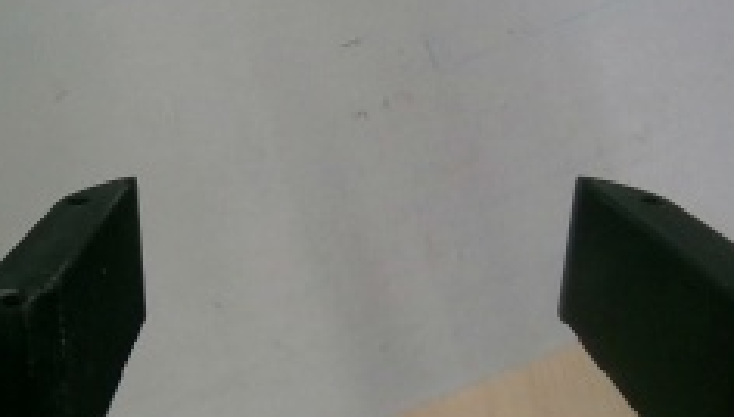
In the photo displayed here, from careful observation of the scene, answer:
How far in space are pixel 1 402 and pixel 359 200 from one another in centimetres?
19.9

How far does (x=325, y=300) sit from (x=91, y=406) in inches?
7.25

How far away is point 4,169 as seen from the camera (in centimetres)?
23.8

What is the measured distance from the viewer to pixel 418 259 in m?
0.268

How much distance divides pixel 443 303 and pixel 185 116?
0.123m

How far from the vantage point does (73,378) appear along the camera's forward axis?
2.89 inches

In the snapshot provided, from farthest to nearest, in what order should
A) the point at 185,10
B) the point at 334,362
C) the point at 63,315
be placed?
the point at 334,362, the point at 185,10, the point at 63,315

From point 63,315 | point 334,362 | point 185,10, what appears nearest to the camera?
point 63,315

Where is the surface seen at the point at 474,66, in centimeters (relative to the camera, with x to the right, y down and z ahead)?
(4.1, -5.5, 26.5)

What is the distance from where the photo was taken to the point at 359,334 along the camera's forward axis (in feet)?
0.874

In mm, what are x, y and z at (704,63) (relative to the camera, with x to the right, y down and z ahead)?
(132, -58, 281)

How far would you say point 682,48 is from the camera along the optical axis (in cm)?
27.9

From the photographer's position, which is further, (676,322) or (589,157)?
(589,157)

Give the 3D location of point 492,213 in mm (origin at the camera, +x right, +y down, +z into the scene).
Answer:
(48, 2, 271)

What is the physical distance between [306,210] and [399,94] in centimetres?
5.7

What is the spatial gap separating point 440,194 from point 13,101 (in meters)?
0.165

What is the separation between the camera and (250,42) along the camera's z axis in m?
0.249

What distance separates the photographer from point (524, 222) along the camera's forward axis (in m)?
0.274

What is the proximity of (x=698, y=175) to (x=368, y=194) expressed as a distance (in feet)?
0.437

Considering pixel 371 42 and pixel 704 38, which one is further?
pixel 704 38

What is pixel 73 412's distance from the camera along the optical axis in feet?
0.242

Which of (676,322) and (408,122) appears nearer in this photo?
(676,322)

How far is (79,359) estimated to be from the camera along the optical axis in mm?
76
